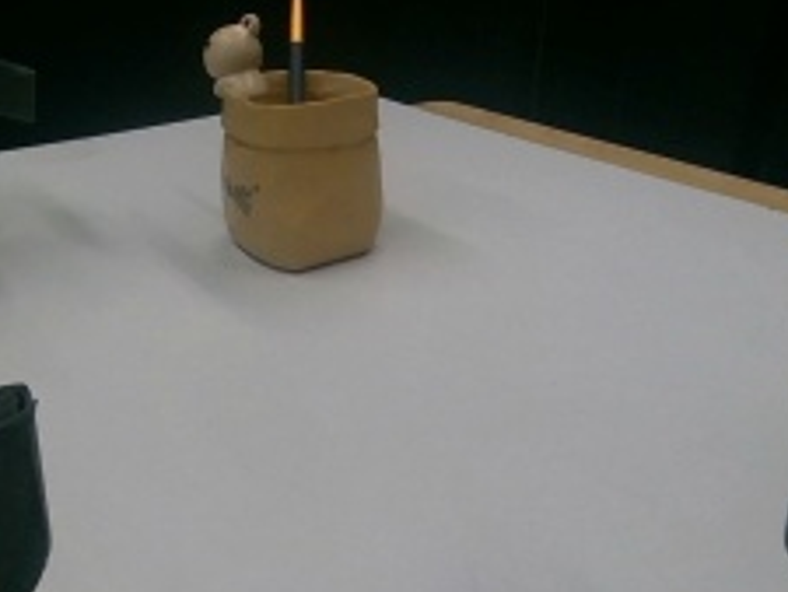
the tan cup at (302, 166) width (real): 7.3 cm
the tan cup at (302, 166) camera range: 33.2 cm
